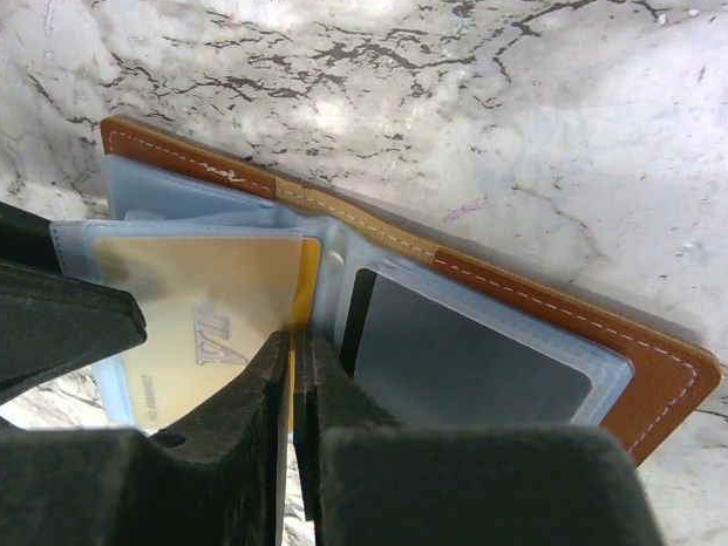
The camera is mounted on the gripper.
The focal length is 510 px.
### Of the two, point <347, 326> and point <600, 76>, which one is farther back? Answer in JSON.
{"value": "point <347, 326>"}

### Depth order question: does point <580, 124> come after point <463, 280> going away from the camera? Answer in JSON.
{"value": false}

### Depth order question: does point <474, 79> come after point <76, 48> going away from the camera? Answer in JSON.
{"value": false}

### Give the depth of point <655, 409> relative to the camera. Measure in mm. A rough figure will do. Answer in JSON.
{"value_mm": 112}

